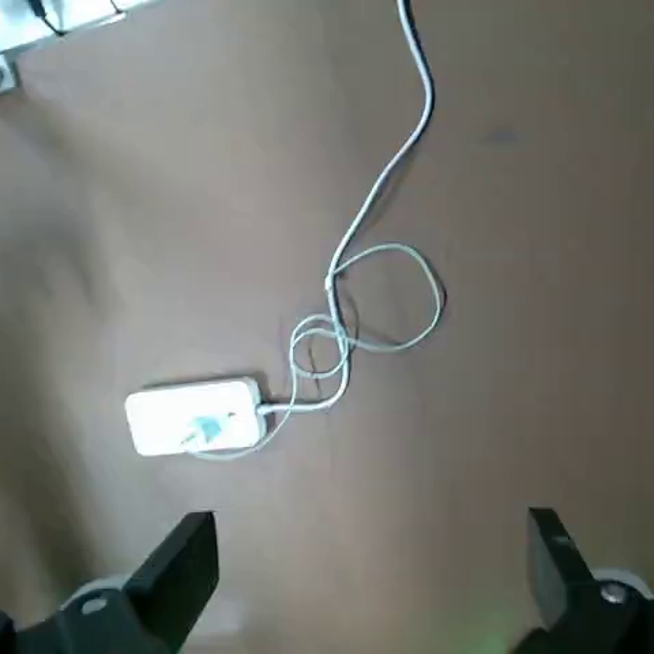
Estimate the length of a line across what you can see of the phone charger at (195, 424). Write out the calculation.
True size ≈ 9.6 cm
Endpoints: (191, 383), (199, 452)
Size in the image = √((199 - 191)² + (452 - 383)²) = 69 px
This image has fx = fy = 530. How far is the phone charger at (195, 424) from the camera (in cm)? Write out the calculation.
Depth = focal length · true size / size in the image = 530 · 9.6 / 69 = 73.7 cm
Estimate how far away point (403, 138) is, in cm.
62.9
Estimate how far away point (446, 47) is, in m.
0.60
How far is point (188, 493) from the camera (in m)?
0.76
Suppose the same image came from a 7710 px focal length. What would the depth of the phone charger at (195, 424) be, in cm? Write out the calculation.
Depth = focal length · true size / size in the image = 7710 · 9.6 / 69 = 1072.7 cm
